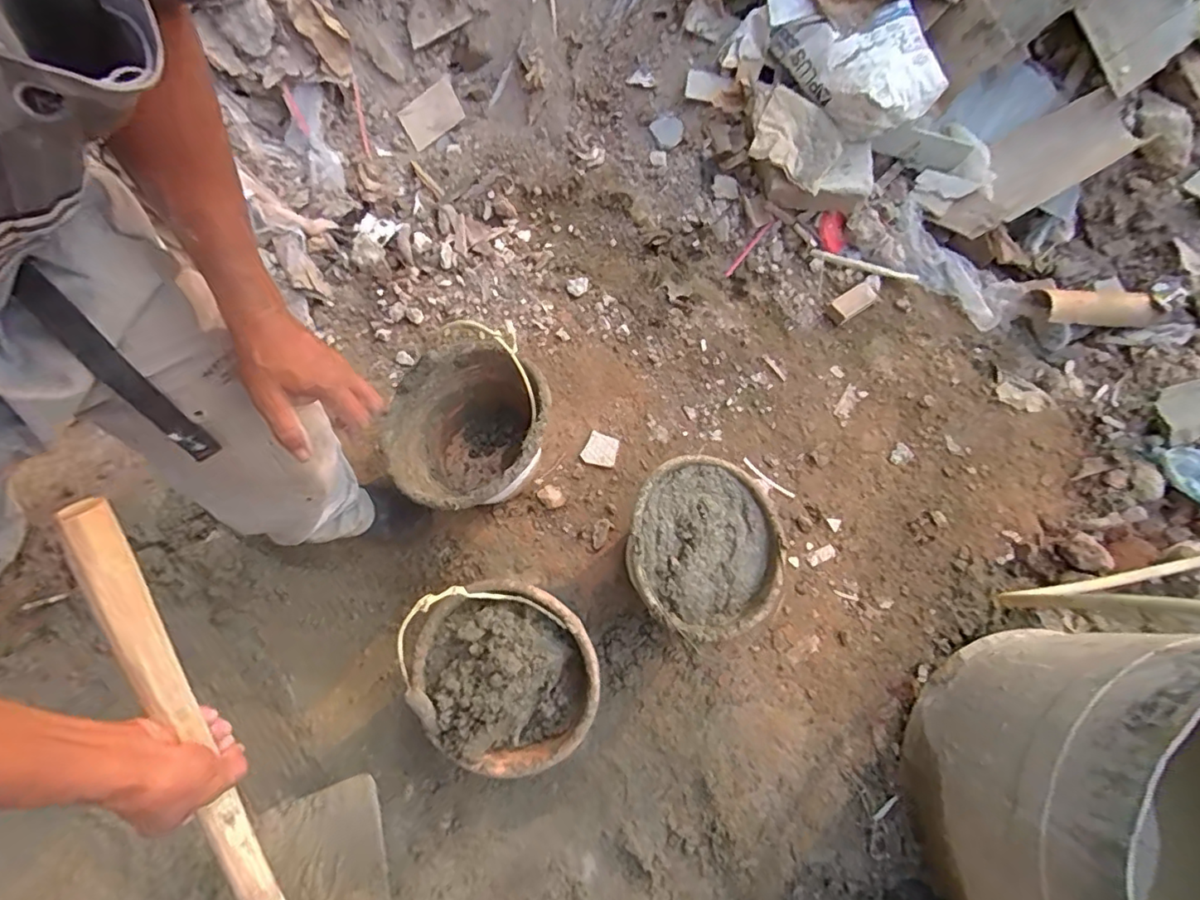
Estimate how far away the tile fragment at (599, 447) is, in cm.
111.2
